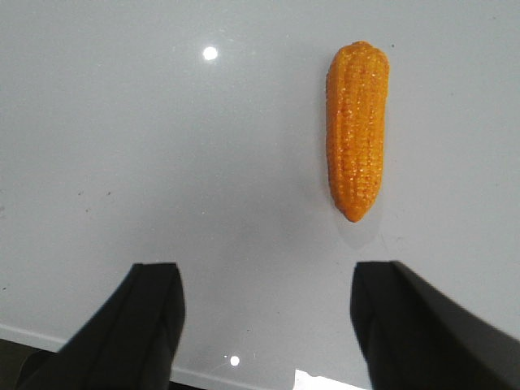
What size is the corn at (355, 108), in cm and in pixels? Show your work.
Physical span ≈ 13.6 cm
Edge pixels: (348, 219), (360, 42)
Span in pixels = √((360 - 348)² + (219 - 42)²) = 177 px
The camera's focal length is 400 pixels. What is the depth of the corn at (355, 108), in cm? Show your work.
Distance from the camera = focal length · physical span / span in pixels = 400 · 13.6 / 177 = 30.7 cm
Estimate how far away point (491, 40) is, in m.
0.349
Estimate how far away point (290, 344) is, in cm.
29.3
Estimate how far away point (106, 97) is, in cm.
34.1
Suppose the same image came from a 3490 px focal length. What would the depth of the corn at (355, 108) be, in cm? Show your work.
Distance from the camera = focal length · physical span / span in pixels = 3490 · 13.6 / 177 = 268.2 cm
